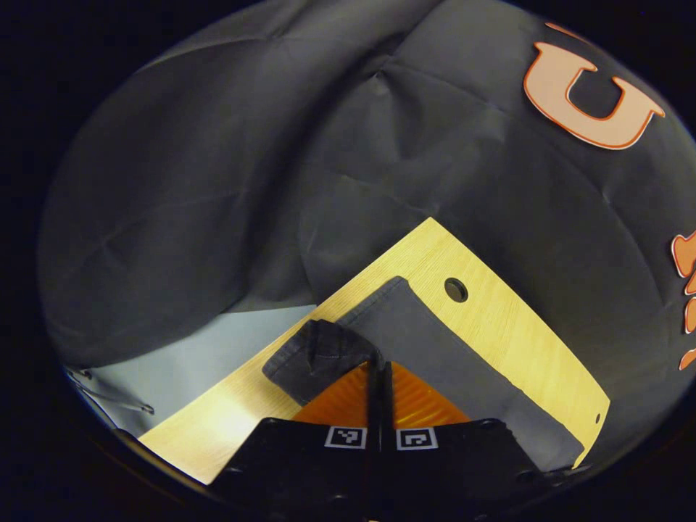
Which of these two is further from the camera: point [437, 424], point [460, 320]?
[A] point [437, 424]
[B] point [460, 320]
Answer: B
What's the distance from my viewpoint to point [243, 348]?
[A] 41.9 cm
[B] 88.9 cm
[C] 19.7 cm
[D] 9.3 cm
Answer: B
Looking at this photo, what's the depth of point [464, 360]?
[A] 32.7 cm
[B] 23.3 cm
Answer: A
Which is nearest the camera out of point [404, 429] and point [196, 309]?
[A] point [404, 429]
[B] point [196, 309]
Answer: A
